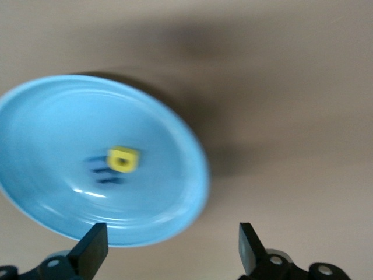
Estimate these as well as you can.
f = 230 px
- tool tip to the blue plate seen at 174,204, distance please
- ~0.072 metres
